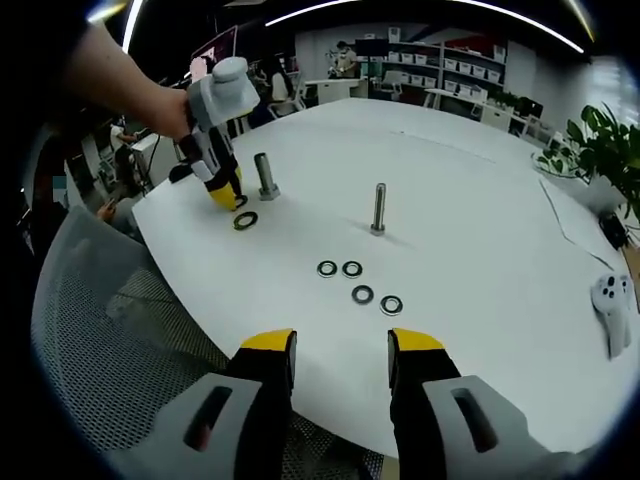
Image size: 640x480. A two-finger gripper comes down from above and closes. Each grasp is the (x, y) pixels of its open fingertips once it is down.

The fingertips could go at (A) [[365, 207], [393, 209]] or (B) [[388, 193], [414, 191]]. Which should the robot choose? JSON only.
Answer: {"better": "A", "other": "misses"}

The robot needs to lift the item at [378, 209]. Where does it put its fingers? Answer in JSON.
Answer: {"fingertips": [[372, 201], [387, 219]]}

